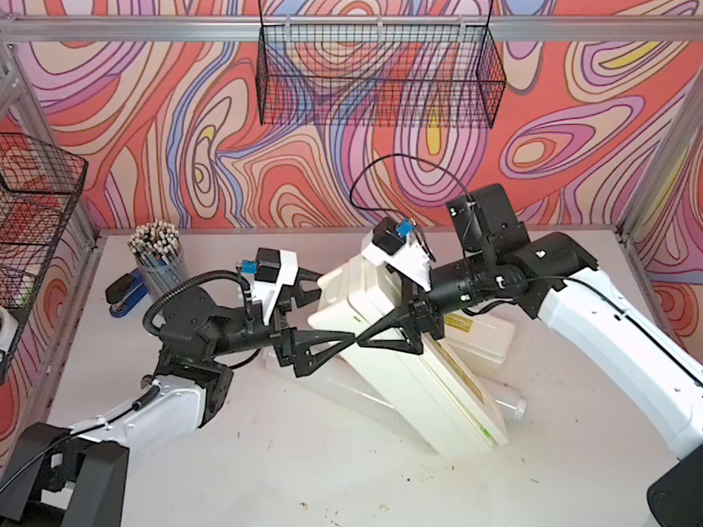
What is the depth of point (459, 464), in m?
0.90
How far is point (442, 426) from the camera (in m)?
0.81
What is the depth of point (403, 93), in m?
1.03
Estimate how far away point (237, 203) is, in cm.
121.2
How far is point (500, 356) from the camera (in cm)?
93.1
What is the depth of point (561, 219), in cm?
125.9
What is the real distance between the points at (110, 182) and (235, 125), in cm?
30.3
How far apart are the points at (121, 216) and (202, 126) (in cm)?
30.5
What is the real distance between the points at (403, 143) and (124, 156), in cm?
55.1
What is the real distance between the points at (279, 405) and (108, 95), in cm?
63.3
